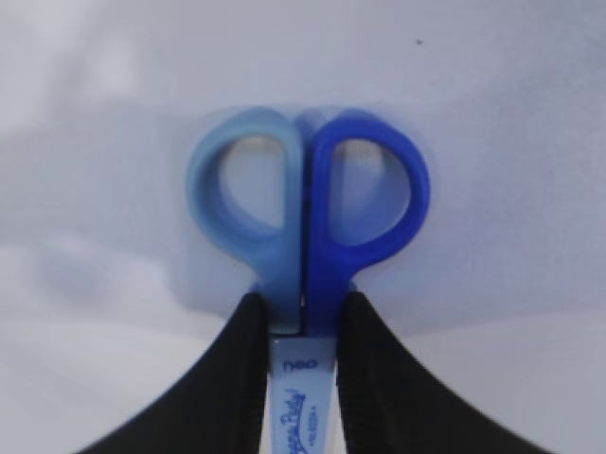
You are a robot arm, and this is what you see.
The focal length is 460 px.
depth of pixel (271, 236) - 4.2 inches
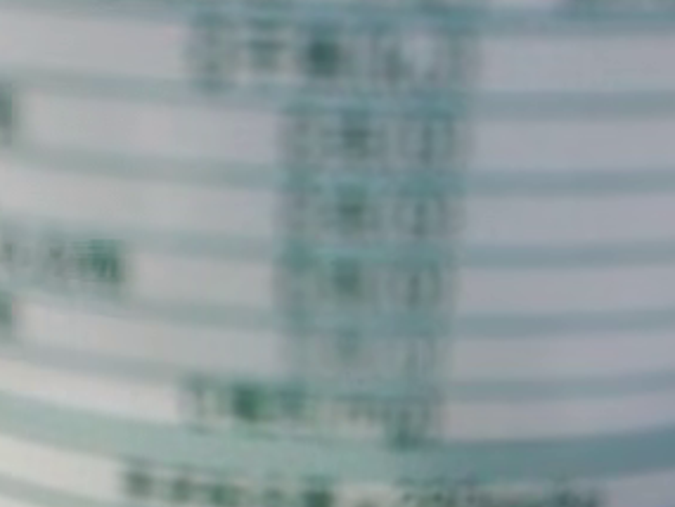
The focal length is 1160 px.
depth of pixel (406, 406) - 1.7 inches
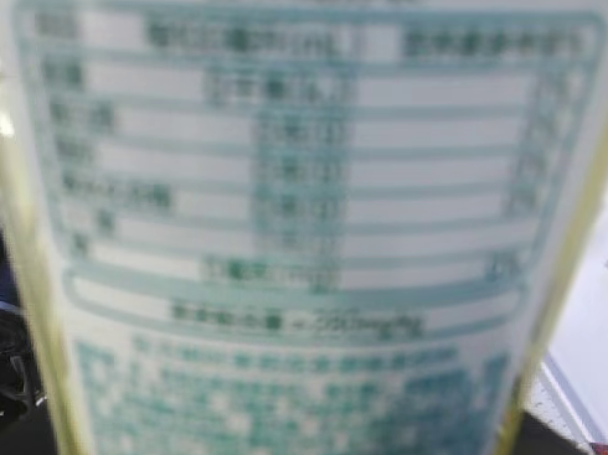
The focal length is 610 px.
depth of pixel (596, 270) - 13.9 inches
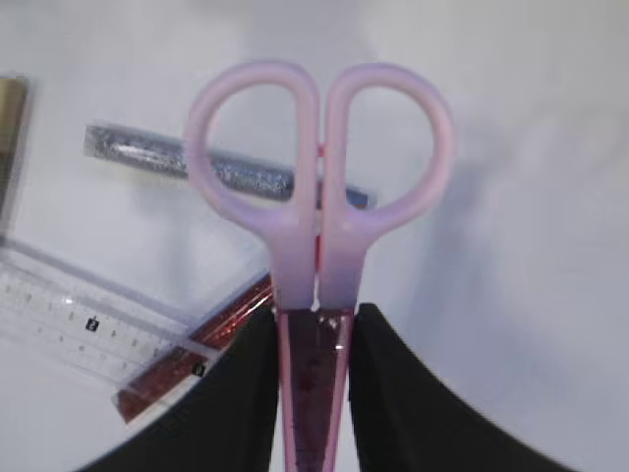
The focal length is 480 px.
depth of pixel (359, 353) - 4.0 inches
